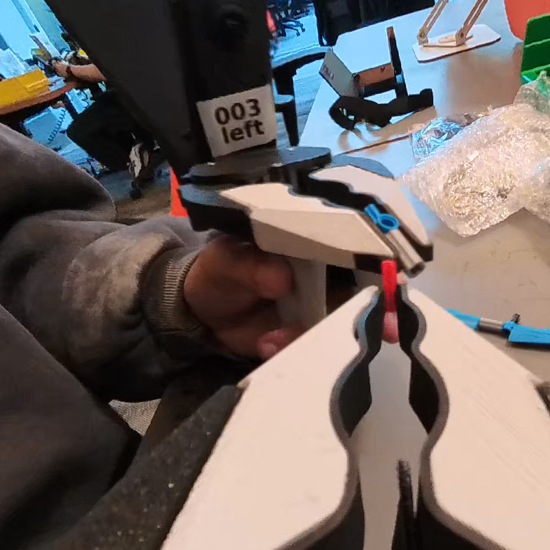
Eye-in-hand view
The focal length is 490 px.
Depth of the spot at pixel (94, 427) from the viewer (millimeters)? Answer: 355 millimeters
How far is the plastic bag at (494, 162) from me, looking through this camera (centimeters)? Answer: 41.4 centimeters
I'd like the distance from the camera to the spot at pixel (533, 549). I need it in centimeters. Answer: 5.5 centimeters
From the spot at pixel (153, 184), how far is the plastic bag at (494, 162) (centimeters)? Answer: 341.8 centimeters
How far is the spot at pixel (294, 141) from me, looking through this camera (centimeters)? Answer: 161.6 centimeters
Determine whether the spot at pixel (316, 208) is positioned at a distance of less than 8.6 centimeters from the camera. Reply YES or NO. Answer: NO
